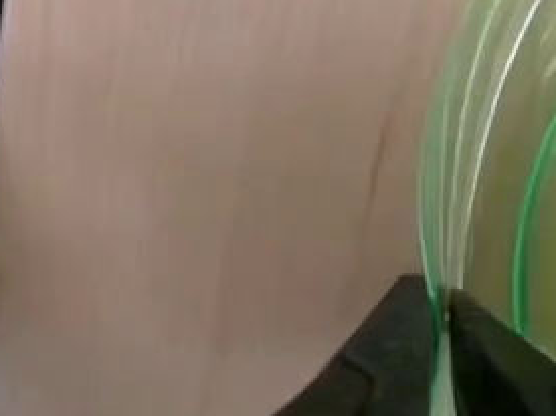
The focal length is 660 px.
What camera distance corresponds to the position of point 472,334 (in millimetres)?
82

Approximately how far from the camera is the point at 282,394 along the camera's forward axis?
0.356ft

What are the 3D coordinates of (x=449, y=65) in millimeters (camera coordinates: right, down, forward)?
(26, -21, 95)

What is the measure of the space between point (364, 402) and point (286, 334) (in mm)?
43

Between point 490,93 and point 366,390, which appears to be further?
point 490,93

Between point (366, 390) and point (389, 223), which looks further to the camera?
point (389, 223)

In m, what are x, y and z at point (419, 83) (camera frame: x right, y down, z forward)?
(0.021, -0.019, 0.096)

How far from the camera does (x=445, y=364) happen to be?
9.5 centimetres

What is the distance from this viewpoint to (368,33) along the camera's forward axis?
96 millimetres

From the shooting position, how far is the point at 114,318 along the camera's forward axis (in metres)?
0.111

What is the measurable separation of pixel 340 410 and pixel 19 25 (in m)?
0.078

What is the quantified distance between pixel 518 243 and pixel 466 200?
1.2 cm

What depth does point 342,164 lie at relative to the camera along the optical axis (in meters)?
0.100

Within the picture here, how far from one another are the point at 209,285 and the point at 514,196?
0.170 ft

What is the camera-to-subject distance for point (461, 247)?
4.22 inches

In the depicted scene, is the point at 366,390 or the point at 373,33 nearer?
the point at 366,390

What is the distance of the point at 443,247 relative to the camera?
0.104 meters

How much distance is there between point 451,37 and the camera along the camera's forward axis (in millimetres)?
94

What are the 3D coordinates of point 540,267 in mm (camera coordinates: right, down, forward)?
(44, 10, 106)

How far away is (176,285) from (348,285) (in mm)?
27
